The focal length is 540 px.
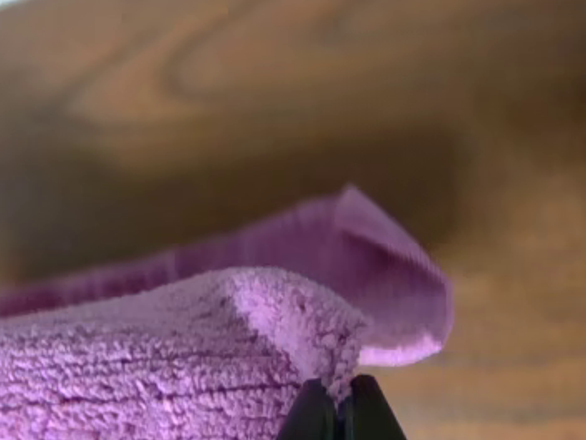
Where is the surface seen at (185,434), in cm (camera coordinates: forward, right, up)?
(16.3, -3.2, -6.4)

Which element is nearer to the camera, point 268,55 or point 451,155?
point 451,155

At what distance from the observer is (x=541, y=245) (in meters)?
0.252

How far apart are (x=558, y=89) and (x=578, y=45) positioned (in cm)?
2.5

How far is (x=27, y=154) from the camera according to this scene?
38.3 cm

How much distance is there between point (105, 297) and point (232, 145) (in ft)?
0.393

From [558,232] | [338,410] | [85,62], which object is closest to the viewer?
[338,410]

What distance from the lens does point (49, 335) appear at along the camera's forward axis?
0.182m

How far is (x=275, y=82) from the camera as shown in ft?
1.061

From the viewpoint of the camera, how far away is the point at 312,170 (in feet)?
0.995

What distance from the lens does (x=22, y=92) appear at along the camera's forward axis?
39.7 centimetres

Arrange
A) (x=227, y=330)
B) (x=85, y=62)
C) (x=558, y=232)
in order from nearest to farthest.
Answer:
(x=227, y=330)
(x=558, y=232)
(x=85, y=62)

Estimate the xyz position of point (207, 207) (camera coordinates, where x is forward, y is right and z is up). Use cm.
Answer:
(32.3, -5.0, 0.7)

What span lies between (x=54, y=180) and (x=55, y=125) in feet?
0.130

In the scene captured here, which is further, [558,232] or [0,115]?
[0,115]

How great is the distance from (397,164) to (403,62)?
2.31 inches

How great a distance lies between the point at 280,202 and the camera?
307 millimetres

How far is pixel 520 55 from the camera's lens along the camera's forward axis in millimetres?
274

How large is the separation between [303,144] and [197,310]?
0.157m

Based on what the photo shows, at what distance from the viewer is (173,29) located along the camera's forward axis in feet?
1.180

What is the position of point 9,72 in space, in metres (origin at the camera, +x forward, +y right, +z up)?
(0.406, -0.206, 0.108)

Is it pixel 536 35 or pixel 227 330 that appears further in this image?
pixel 536 35
